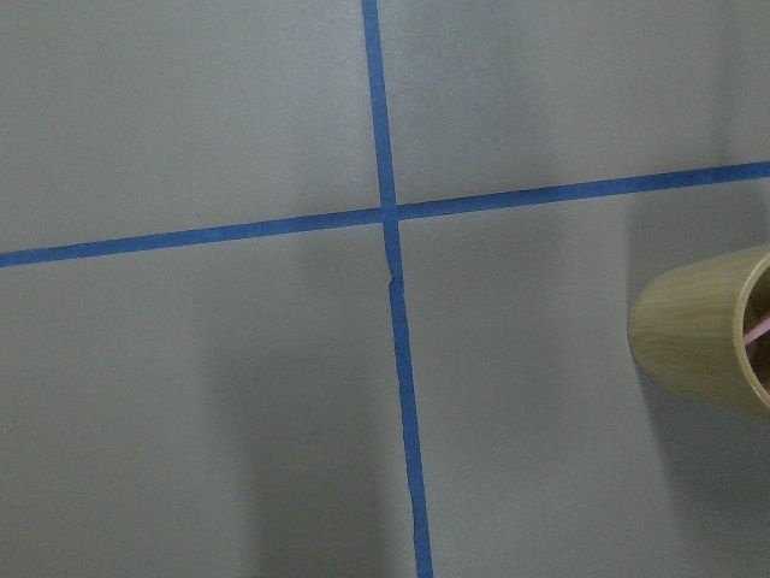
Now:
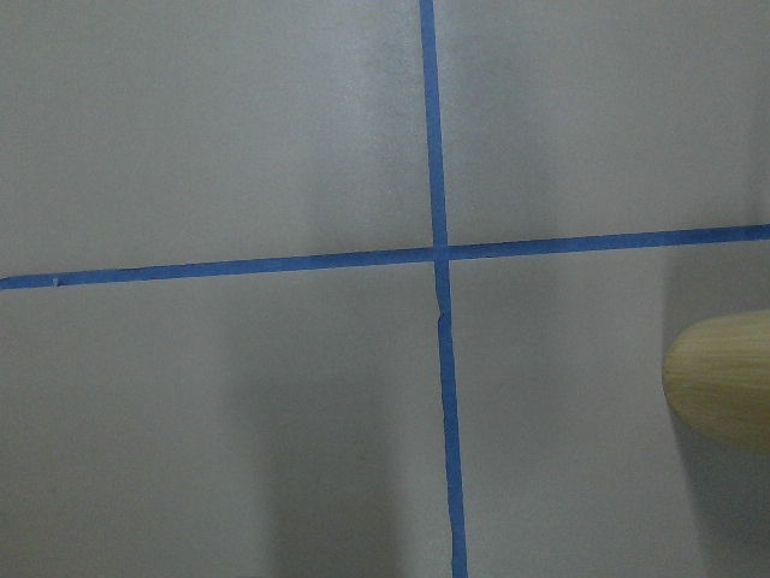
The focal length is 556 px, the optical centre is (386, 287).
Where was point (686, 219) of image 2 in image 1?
[648, 164]
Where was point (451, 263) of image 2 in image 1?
[401, 223]
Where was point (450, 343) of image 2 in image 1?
[403, 309]
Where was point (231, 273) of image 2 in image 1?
[169, 246]
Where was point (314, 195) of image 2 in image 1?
[253, 158]
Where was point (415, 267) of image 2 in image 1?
[363, 230]
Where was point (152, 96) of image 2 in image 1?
[75, 60]
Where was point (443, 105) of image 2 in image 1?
[385, 53]
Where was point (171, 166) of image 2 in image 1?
[99, 134]
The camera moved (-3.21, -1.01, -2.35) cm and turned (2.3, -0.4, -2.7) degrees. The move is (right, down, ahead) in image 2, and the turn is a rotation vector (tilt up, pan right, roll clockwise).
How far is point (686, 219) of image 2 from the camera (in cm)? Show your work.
In image 1: (648, 164)
Lens distortion: small
Corrected for the turn = (648, 164) rotated by (-2.3, 0.4, 2.7) degrees = (656, 199)
Shift in x = 656 - 686 = -30 px
Pixels from centre = 656 - 386 = 270 px
Depth = (focal length * move right - pixels from centre * move ahead) / shift = (556 * (-3.21) - 270 * (-2.35)) / (-30) = (-1784.76 - (-634.5)) / (-30) = -1150.26 / (-30) = 38.3 cm
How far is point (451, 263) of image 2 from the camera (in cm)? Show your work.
In image 1: (401, 223)
Lens distortion: small
Corrected for the turn = (401, 223) rotated by (-2.3, 0.4, 2.7) degrees = (407, 246)
Shift in x = 407 - 451 = -44 px
Pixels from centre = 407 - 386 = 21 px
Depth = (focal length * move right - pixels from centre * move ahead) / shift = (556 * (-3.21) - 21 * (-2.35)) / (-44) = (-1784.76 - (-49.35)) / (-44) = -1735.41 / (-44) = 39.4 cm
